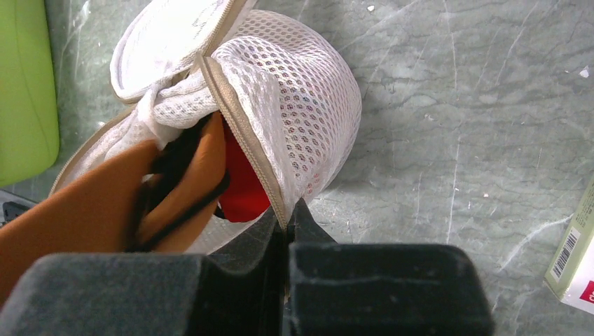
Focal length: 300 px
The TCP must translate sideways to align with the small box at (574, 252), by 15.9 centimeters right.
